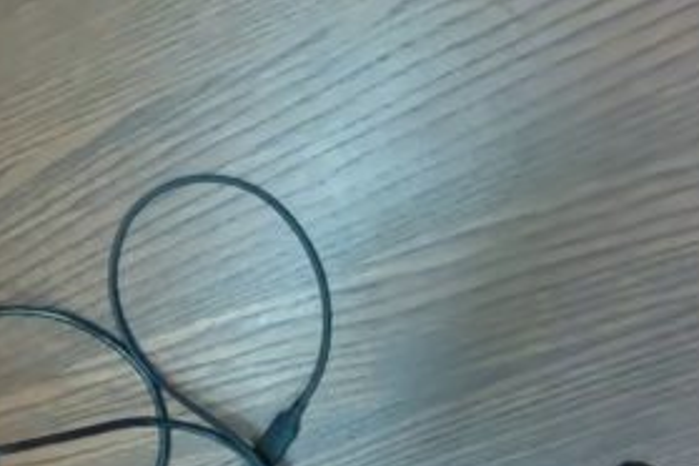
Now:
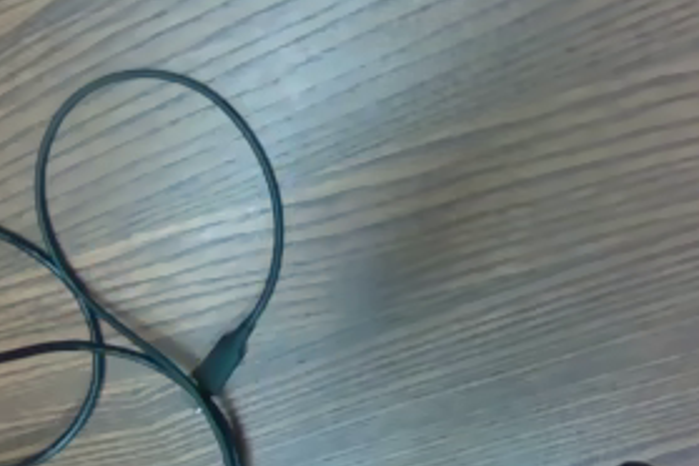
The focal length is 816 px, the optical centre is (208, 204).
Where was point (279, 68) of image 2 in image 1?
[323, 171]
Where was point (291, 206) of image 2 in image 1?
[338, 293]
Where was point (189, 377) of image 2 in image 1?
[254, 450]
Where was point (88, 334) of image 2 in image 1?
[156, 412]
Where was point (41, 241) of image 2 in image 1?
[113, 328]
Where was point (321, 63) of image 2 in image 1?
[361, 165]
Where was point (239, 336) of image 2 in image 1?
[293, 414]
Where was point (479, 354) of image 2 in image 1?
[517, 427]
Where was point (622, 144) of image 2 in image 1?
[635, 230]
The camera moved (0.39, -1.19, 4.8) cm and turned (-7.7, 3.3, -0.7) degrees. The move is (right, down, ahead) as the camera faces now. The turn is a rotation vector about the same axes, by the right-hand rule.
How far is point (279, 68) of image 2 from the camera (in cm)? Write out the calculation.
Match in image 1: (323, 171)
Lens distortion: small
Corrected for the turn = (323, 171) rotated by (7.7, -3.3, 0.7) degrees = (278, 62)
Parallax in y = 62 - 68 = -6 px, too small to triangulate
Estimated depth ≈ 37.1 cm
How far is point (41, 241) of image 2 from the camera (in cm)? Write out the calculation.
Match in image 1: (113, 328)
Lens distortion: small
Corrected for the turn = (113, 328) rotated by (7.7, -3.3, 0.7) degrees = (65, 216)
Parallax in y = 216 - 241 = -25 px
Pixels from centre = 216 - 204 = 12 px
Depth = (focal length × move down - pixels from centre × move ahead) / parallax = (816 × (-1.19) - 12 × 4.8) / (-25) = (-971.04 - 57.6) / (-25) = -1028.64 / (-25) = 41.1 cm
